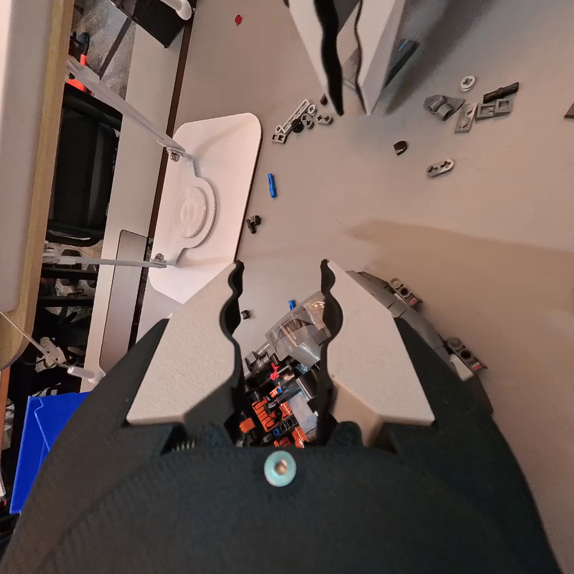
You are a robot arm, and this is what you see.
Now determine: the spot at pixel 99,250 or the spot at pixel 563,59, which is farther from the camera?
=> the spot at pixel 99,250
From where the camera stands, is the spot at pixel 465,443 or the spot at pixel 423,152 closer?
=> the spot at pixel 465,443
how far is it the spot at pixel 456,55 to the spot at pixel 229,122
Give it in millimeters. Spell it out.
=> two hundred fourteen millimetres
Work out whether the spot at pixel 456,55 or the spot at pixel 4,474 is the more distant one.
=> the spot at pixel 4,474
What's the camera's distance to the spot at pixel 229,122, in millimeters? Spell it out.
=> two hundred ninety millimetres
